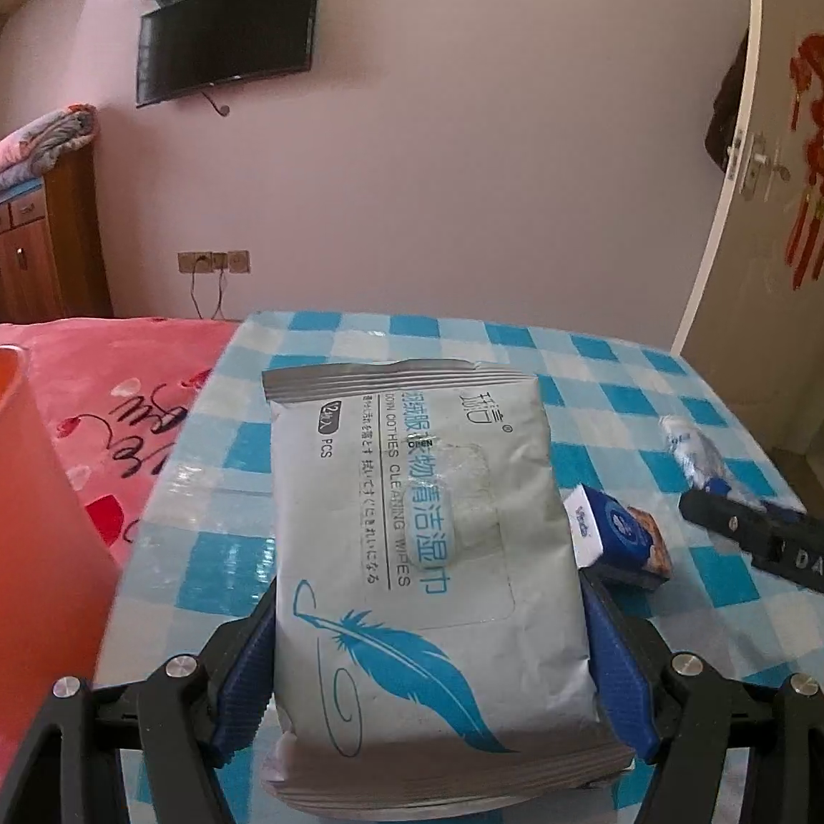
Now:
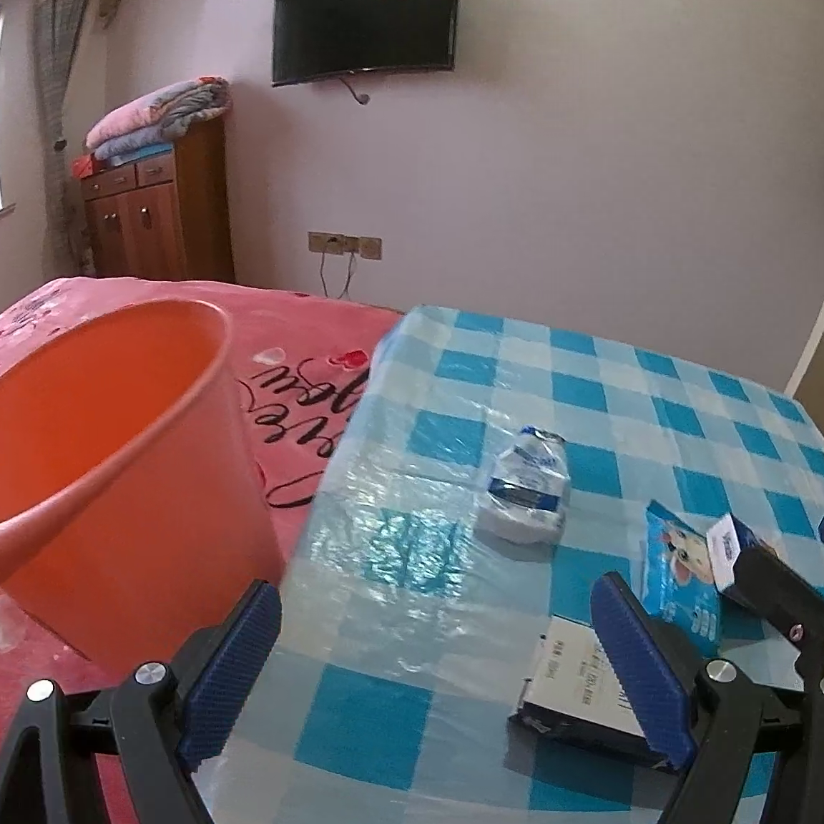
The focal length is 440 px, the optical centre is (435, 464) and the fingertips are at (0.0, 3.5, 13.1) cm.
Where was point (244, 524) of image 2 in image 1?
[74, 569]
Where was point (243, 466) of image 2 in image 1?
[65, 509]
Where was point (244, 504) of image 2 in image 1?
[72, 548]
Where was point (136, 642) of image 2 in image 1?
[1, 696]
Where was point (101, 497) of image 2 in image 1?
out of view
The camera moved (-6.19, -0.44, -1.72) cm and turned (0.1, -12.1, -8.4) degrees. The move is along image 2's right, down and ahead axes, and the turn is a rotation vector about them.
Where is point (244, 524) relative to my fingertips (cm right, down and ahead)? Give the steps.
Same point in image 1: (74, 569)
Lens distortion: too large to triangulate
Estimated depth ≈ 22.0 cm
Right of the camera ≈ -10.3 cm
Down from the camera ≈ 3.2 cm
Offset = (right, down, depth) − fingertips = (-10.3, 3.2, 22.0) − (0.0, 3.5, 13.1) = (-10.3, -0.3, 8.9) cm
Between the fingers? no
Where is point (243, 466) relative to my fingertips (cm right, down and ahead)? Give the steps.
Same point in image 1: (65, 509)
Lens distortion: too large to triangulate
Estimated depth ≈ 21.6 cm
Right of the camera ≈ -10.1 cm
Down from the camera ≈ 0.1 cm
Offset = (right, down, depth) − fingertips = (-10.1, 0.1, 21.6) − (0.0, 3.5, 13.1) = (-10.1, -3.4, 8.5) cm
Between the fingers? no
